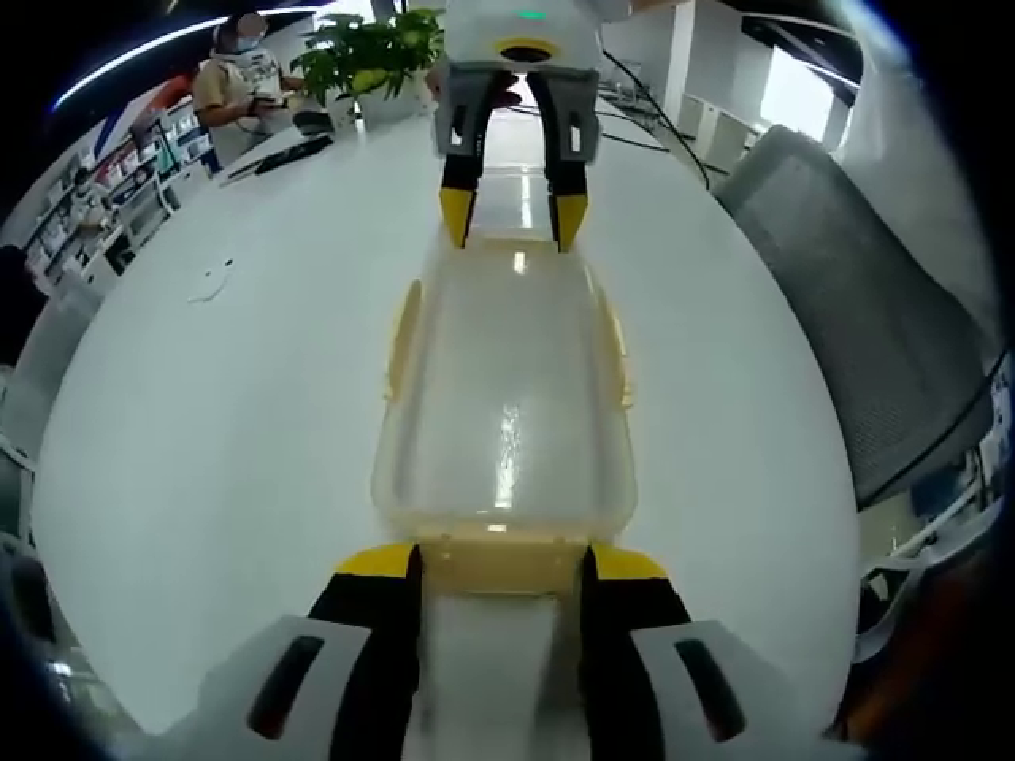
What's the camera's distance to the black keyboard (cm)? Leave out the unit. 44.0
